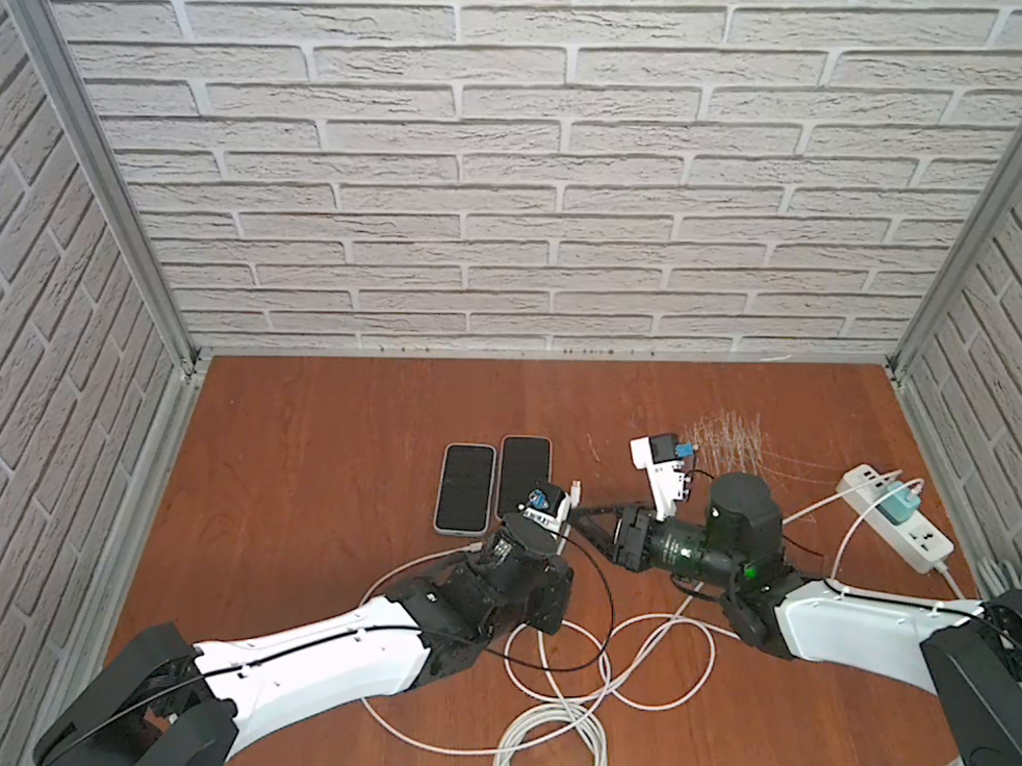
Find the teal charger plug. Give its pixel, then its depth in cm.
(898, 507), 97.5 cm
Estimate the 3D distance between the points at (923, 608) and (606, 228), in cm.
69.9
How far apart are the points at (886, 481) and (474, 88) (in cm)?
75.3
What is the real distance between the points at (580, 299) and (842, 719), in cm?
67.7
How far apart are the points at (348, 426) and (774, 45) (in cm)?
75.9
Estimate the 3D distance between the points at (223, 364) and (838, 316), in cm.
99.5
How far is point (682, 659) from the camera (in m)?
0.916
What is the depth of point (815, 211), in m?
1.064
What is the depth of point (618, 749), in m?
0.845
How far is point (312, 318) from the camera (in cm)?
121.4
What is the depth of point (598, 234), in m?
1.090
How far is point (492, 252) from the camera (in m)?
1.115
